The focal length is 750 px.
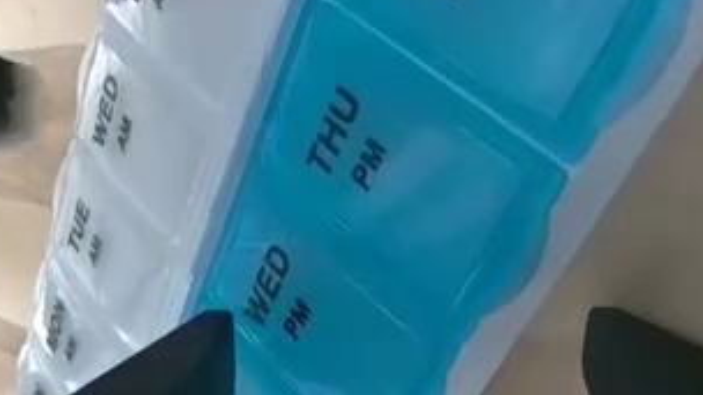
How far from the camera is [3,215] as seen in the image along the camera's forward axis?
9.96 inches

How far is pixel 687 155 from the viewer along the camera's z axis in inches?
4.08

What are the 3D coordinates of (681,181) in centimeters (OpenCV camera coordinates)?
(4.6, -0.2, 10.4)

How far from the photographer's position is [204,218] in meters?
0.12

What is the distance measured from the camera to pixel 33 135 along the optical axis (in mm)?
229

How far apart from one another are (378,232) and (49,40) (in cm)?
15.0

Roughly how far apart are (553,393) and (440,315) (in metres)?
0.03

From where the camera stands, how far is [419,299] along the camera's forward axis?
10.3cm

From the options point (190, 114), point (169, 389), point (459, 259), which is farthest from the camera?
point (190, 114)

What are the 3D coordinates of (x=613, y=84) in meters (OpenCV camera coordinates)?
(0.030, -0.013, 0.087)

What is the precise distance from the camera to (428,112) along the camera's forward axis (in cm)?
9.8

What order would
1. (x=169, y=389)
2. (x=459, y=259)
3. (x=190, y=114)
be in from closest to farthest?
(x=169, y=389) → (x=459, y=259) → (x=190, y=114)

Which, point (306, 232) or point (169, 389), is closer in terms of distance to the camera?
point (169, 389)

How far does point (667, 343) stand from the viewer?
0.301ft

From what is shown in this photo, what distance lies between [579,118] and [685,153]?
0.02 metres

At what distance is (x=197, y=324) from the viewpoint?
3.87 inches

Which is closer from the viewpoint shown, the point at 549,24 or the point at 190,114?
the point at 549,24

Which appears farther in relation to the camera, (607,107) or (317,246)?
(317,246)

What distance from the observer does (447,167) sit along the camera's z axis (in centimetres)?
9.8

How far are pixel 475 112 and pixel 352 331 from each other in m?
0.04

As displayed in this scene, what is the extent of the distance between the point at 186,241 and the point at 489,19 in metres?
0.07

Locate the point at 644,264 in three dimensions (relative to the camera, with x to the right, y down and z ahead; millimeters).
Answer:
(43, 10, 110)
